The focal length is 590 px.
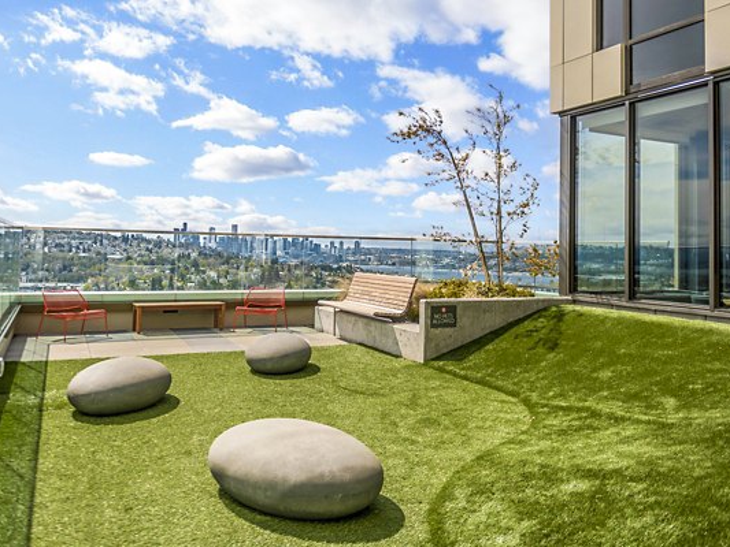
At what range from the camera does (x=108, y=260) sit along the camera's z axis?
1248 centimetres

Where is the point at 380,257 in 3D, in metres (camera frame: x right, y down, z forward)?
(0.36, -0.37, 14.18)

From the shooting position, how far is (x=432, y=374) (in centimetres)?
857

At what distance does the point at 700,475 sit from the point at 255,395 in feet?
15.6

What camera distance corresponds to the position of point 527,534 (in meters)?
3.70

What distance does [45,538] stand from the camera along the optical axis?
3.59m

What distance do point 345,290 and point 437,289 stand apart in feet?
9.52

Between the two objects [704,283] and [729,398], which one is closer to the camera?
[729,398]

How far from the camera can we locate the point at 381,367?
9.00 m

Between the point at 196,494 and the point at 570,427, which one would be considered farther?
the point at 570,427

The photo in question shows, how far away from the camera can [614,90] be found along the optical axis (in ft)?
32.0

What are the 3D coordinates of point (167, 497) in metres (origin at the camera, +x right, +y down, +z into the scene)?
(-1.41, 1.60, 4.22)

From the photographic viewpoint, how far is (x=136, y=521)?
383 centimetres

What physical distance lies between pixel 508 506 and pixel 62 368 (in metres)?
6.71

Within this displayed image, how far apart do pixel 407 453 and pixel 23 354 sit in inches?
271

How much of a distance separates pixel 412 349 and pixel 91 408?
495cm

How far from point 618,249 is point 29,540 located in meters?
9.11

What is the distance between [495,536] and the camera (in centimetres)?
372

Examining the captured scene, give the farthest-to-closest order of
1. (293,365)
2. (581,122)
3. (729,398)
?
(581,122) → (293,365) → (729,398)

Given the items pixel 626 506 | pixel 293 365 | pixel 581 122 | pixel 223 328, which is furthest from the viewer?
pixel 223 328

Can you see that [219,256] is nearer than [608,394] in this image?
No

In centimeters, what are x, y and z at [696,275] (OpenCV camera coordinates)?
(474, 3, 856)

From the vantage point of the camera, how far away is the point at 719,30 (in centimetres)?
808
